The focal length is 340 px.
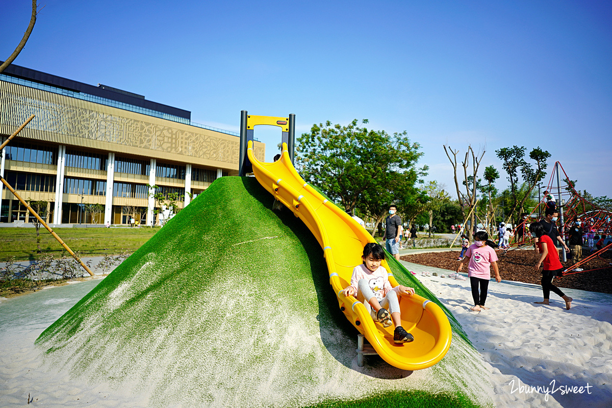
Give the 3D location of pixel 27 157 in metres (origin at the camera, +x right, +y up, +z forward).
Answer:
(-35.60, 5.90, 43.59)

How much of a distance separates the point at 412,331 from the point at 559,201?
15764mm

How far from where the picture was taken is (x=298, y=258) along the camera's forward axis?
559cm

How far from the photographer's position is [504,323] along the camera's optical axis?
6078mm

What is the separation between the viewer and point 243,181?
7863 millimetres

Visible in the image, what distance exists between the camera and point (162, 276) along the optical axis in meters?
5.48

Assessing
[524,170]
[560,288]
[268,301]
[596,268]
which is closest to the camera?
[268,301]

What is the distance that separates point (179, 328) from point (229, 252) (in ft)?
4.73

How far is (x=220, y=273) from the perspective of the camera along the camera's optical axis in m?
5.20

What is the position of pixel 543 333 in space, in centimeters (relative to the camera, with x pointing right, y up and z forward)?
(383, -208, 550)

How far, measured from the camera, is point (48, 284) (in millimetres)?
9977

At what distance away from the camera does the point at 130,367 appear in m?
4.14

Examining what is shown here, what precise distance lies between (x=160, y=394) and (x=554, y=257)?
737 cm

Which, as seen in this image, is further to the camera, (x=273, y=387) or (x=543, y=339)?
(x=543, y=339)

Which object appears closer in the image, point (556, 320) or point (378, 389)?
point (378, 389)

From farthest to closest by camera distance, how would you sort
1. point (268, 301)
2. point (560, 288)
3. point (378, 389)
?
point (560, 288) → point (268, 301) → point (378, 389)

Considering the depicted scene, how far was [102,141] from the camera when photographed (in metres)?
45.0

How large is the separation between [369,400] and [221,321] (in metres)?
2.09

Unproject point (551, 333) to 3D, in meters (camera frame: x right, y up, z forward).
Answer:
(3.95, -2.08, 5.49)

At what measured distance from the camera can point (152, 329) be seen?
456cm

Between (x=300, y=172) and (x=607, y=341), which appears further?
(x=300, y=172)

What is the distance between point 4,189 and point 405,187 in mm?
49880

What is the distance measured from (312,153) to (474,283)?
76.3ft
